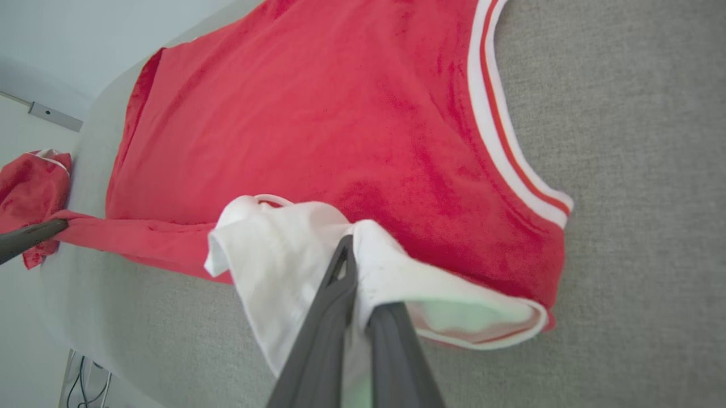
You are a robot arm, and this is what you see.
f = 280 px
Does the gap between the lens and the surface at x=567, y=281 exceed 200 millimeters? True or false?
False.

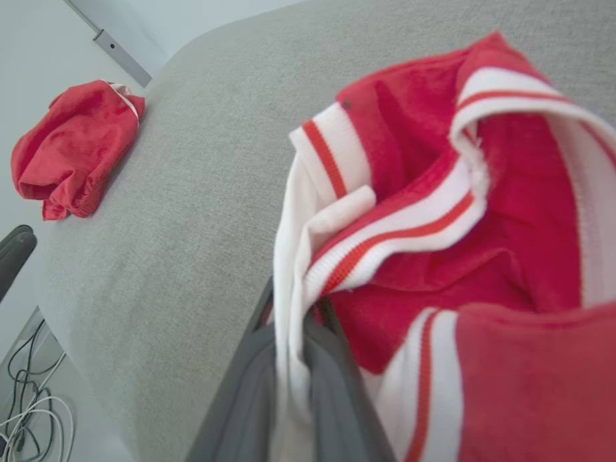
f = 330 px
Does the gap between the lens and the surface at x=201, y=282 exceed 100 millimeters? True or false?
True.

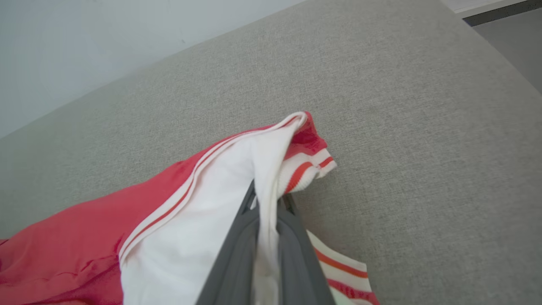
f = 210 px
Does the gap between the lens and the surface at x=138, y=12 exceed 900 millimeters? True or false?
False.

